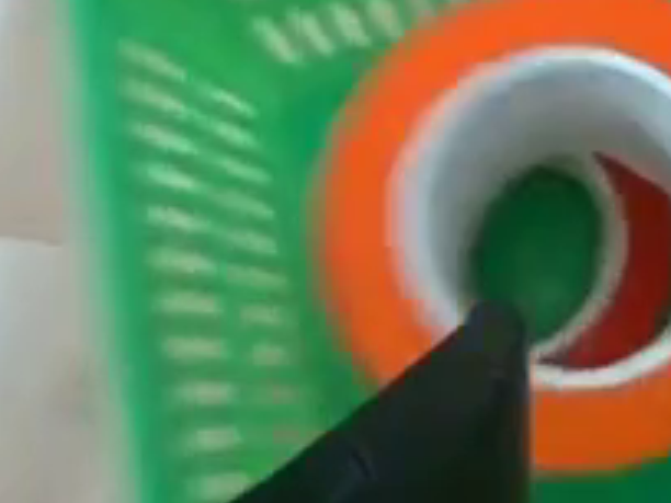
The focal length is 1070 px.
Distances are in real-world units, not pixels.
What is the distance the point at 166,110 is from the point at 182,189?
0.52 inches

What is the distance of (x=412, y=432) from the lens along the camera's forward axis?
0.08 m

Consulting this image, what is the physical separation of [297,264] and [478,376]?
0.390 ft

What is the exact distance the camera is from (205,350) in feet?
0.62

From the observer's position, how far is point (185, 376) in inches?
7.02

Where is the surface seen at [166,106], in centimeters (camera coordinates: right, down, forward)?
(-2.7, -2.4, 18.3)

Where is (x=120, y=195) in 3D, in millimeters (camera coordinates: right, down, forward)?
(-30, -9, 165)

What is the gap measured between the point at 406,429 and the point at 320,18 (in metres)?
0.12

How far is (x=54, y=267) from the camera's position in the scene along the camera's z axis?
22.4cm

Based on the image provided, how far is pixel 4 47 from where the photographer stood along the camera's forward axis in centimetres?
23.5

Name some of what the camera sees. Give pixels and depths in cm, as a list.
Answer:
- tape (570, 218): 18.5 cm

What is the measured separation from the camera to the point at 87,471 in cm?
21.6

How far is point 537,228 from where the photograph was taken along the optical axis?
0.614ft

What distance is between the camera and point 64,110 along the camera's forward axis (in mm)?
230
